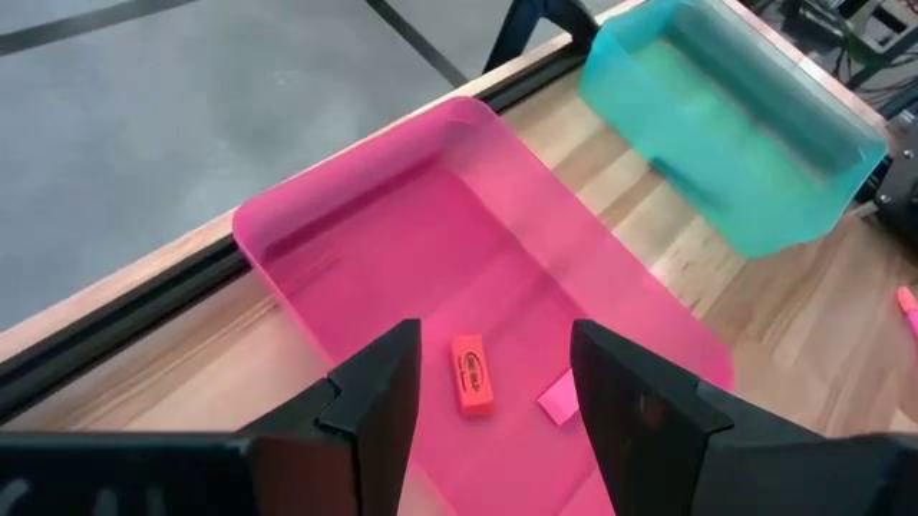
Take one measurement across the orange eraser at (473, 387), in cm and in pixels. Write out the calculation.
Physical size ≈ 5.1 cm
Edge pixels: (464, 336), (479, 415)
Size in the image = √((479 − 464)² + (415 − 336)²) = 80 px
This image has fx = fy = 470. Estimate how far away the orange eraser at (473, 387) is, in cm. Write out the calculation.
Distance = focal length × physical size / size in the image = 470 × 5.1 / 80 = 30.0 cm
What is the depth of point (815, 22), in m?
2.054
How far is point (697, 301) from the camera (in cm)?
37.8
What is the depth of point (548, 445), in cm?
29.6
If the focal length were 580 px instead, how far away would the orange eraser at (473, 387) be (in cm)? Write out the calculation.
Distance = focal length × physical size / size in the image = 580 × 5.1 / 80 = 37.0 cm
